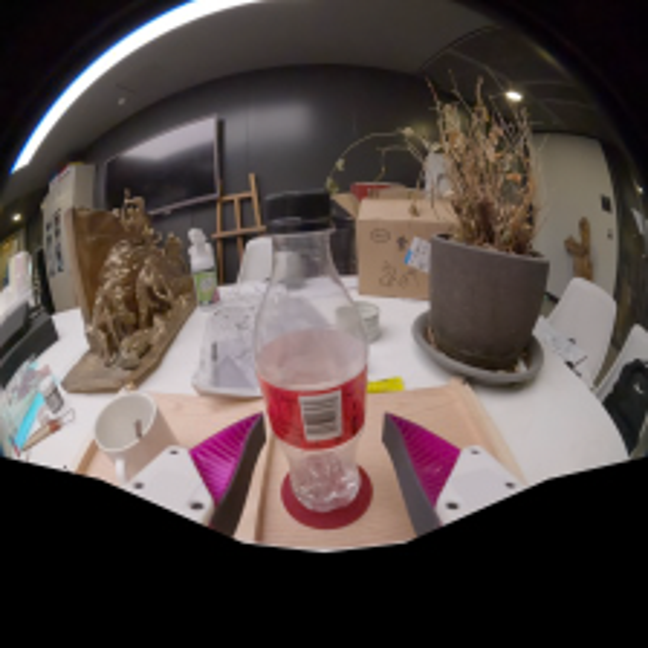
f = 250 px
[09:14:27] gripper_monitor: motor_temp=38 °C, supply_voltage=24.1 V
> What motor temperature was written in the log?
The log gives a motor temperature of 38 °C.
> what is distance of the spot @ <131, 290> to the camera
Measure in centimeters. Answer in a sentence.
From where the picture was taken, the spot @ <131, 290> is about 45.2 centimeters away.
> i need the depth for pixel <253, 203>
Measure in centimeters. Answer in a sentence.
The range from the camera to pixel <253, 203> is 203.6 centimeters.
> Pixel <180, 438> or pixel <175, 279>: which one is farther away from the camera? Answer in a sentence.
Ranking pixel <180, 438> and pixel <175, 279> by depth, the farther comes out as pixel <175, 279>.
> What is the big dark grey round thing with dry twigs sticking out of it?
It is a plant pot holding a dried-out plant.
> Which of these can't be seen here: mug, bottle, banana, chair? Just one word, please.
Banana
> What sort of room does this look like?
An office or meeting room
